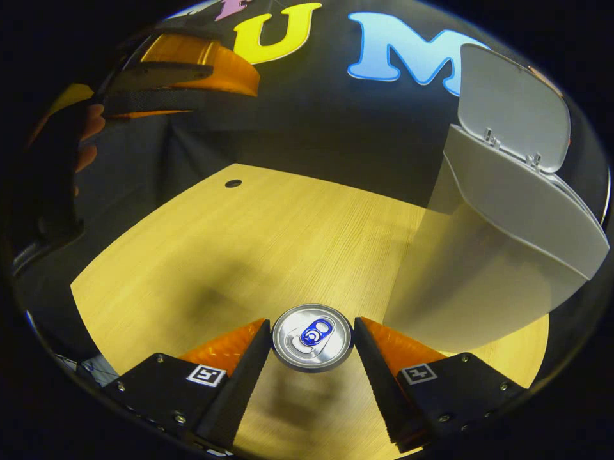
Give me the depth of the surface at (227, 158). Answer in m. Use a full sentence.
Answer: The distance between the lens and the surface at (227, 158) is 0.605 m.
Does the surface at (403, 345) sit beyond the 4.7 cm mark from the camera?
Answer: yes
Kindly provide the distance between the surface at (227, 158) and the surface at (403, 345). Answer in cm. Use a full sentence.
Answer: A straight line from the surface at (227, 158) to the surface at (403, 345) would be 69.9 cm long.
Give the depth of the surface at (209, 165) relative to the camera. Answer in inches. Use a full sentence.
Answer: The depth of the surface at (209, 165) is 23.9 in.
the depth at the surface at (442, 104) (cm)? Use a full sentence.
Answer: The range from the camera to the surface at (442, 104) is 25.9 cm.
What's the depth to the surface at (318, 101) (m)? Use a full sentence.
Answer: From the lens, the surface at (318, 101) is about 0.378 m away.
